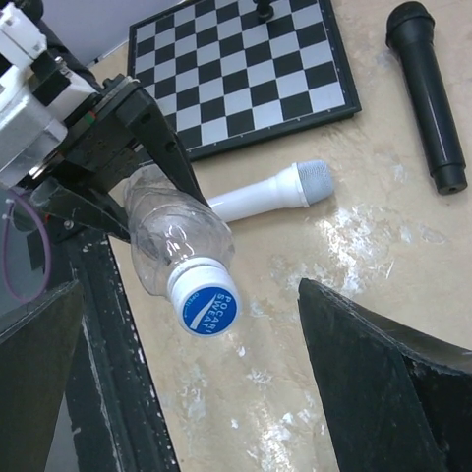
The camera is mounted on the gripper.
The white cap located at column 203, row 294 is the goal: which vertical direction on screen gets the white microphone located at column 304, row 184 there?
Down
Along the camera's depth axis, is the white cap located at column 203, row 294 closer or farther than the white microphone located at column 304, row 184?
Closer
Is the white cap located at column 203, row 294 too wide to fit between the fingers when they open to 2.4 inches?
No
